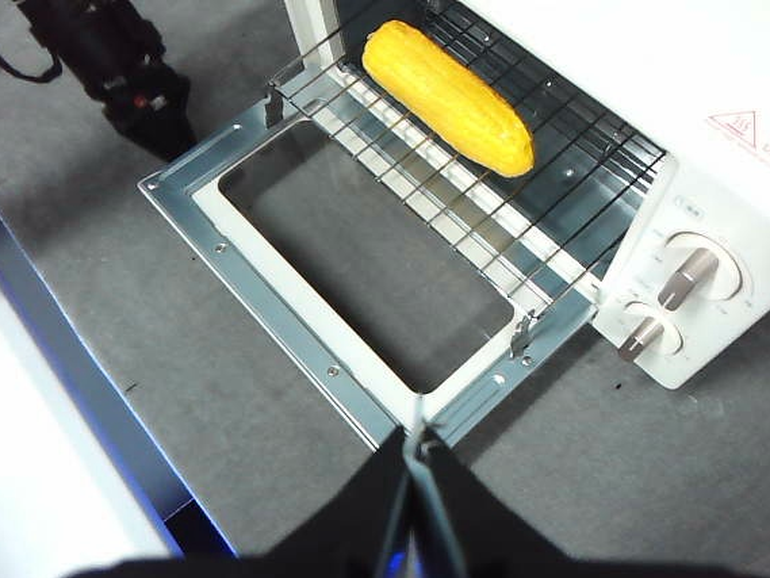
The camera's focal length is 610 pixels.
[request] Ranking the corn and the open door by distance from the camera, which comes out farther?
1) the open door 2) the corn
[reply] 1)
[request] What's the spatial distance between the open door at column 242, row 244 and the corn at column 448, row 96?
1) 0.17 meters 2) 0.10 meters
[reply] 1)
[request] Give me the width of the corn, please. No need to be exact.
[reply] 0.04 meters
